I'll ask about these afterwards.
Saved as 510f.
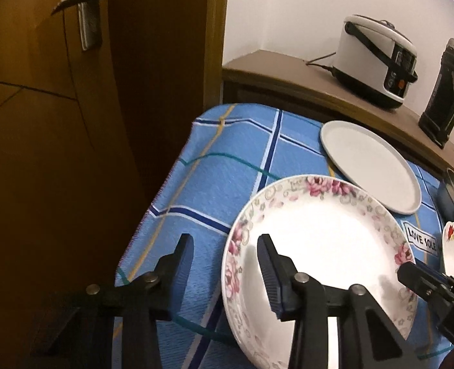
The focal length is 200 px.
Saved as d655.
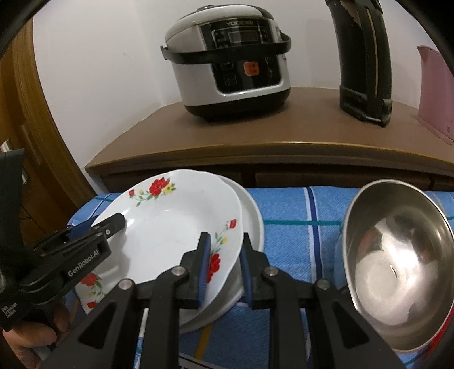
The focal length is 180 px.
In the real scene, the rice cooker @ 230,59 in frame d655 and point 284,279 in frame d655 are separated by 24.9 centimeters, point to point.
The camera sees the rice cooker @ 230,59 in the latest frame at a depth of 18.4 centimeters.
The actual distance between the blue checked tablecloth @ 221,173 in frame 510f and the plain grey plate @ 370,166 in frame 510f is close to 21.8 centimeters.
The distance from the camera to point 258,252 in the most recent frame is 9.4 centimeters.
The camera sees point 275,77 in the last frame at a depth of 21.4 centimeters.
